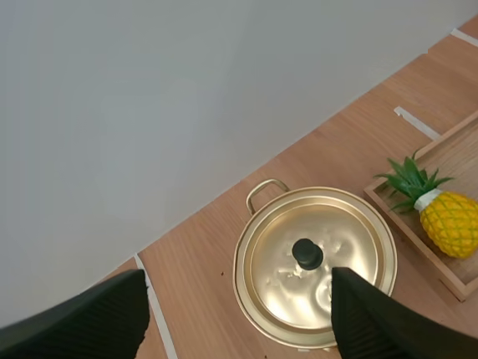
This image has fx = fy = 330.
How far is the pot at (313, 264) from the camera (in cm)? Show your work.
True span ~ 16.6 cm
Edges: (297, 347), (331, 188)
Apparent span = sqrt((331 - 297)**2 + (347 - 188)**2) = 163 px
Distance from the camera = focal length * true span / apparent span = 330 * 16.6 / 163 = 33.6 cm
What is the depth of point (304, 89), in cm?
44.0
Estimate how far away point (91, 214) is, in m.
0.405
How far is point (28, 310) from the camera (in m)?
0.466
